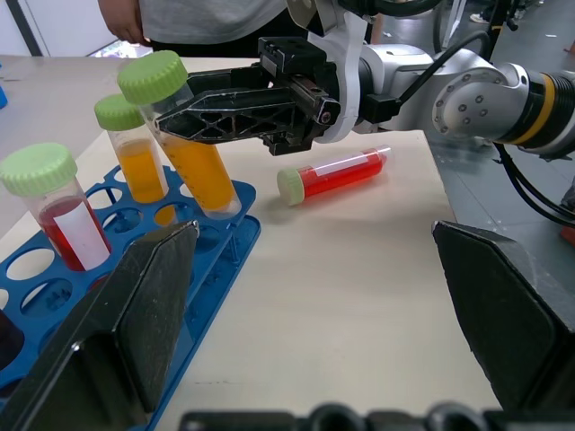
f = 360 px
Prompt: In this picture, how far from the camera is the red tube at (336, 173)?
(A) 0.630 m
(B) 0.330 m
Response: B

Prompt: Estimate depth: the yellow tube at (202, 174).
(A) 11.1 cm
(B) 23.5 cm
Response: B

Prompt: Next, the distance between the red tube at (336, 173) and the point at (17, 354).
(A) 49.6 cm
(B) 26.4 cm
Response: B

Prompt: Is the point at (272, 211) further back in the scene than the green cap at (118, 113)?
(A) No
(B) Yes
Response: B

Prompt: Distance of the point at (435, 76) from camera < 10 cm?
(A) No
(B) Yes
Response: A

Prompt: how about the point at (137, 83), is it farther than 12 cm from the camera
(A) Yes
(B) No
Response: A

